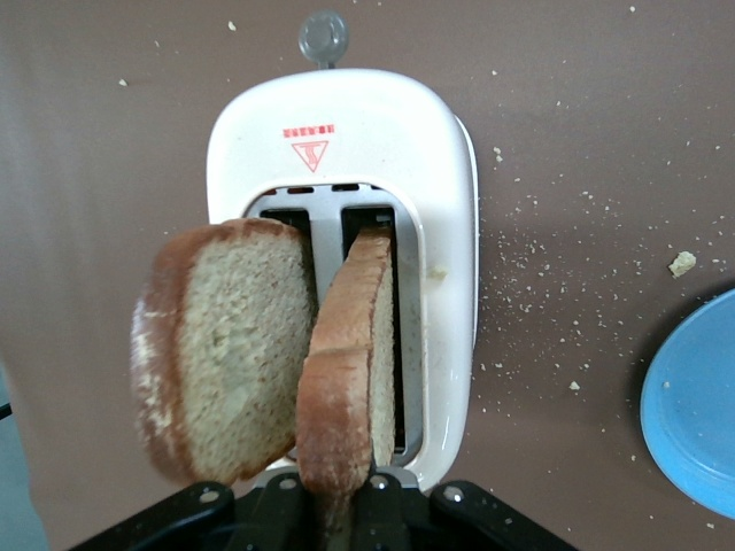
Need to know the nearer one: the spot at <628, 126> or the brown bread slice seen at <346, 367>. Answer: The brown bread slice seen at <346, 367> is closer to the camera.
Depth to the spot at <287, 396>, please. In cm, please. Answer: That's 21.0 cm.
quick q: the spot at <705, 336> under 50 cm from the cam? Answer: Yes
